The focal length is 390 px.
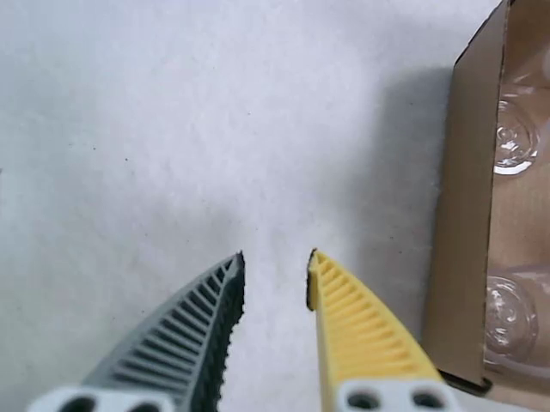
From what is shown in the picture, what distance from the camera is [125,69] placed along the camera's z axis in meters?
0.19

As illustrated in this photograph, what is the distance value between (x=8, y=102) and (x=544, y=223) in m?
0.26

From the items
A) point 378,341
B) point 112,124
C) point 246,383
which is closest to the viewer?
point 378,341

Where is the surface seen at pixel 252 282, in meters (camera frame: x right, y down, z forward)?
(-0.010, 0.033, 0.168)

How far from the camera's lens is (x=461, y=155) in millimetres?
160

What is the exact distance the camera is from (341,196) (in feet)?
0.58

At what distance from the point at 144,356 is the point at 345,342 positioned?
0.148ft

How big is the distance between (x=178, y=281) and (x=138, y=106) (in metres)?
0.09

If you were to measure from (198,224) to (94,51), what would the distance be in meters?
0.11

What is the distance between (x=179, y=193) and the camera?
178 mm

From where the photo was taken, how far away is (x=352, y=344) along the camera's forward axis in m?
0.08

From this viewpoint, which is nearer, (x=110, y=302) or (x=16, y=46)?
(x=110, y=302)

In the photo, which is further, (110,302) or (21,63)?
(21,63)

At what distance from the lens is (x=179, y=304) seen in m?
0.10

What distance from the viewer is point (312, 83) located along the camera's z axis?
0.19 metres

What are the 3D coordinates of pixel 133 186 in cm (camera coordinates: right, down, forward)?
(-6.5, -0.9, 17.9)

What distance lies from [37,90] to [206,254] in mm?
118

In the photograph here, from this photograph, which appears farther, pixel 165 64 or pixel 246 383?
pixel 165 64

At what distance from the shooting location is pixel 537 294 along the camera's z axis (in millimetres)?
164

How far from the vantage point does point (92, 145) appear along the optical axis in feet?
0.60

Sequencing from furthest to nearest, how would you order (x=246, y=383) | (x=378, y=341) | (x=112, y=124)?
(x=112, y=124), (x=246, y=383), (x=378, y=341)

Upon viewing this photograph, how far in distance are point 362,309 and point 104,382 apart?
59 mm

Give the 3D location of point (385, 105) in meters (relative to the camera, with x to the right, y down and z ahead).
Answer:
(0.054, -0.049, 0.189)
